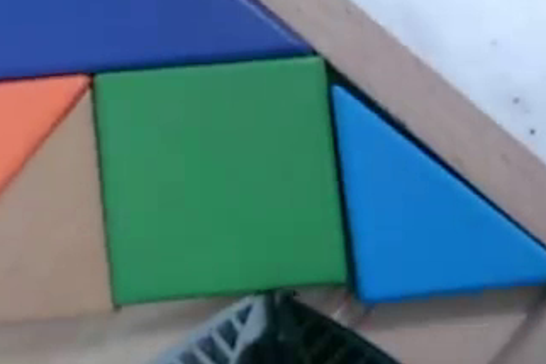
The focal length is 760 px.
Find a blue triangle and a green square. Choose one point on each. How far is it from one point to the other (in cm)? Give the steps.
Blue triangle: at (428, 236), depth ≈ 11.6 cm
Green square: at (216, 154), depth ≈ 11.5 cm
Gap across the image ≈ 3.4 cm
Depth gap = 11.6 - 11.5 = 0.1 cm
Total distance = sqrt(gap across the image^2 + depth gap^2) = sqrt(3.4^2 + 0.1^2) = 3.4 cm
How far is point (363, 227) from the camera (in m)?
0.115
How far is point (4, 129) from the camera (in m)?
0.114
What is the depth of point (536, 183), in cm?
11.8
